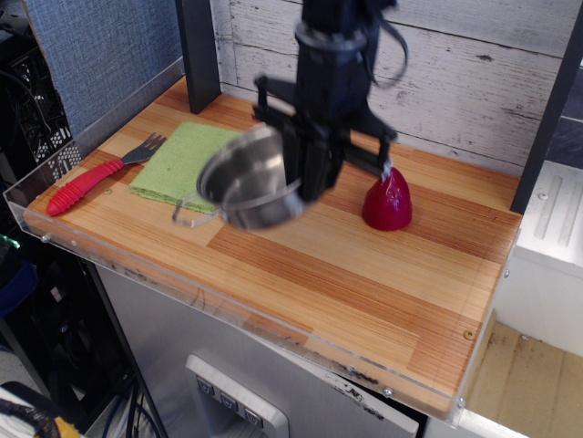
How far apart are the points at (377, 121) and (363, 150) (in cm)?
1.9
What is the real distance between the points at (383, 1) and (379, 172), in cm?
9.5
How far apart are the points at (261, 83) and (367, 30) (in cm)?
7.4
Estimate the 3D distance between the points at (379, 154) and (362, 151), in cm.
1.2
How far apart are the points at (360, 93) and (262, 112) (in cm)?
6.4
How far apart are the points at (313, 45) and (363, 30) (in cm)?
3.5
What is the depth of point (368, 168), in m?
0.331
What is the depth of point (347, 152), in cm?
33.5
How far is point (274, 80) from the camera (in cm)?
35.4
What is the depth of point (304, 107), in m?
0.330
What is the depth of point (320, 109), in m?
0.324
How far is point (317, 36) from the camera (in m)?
0.297
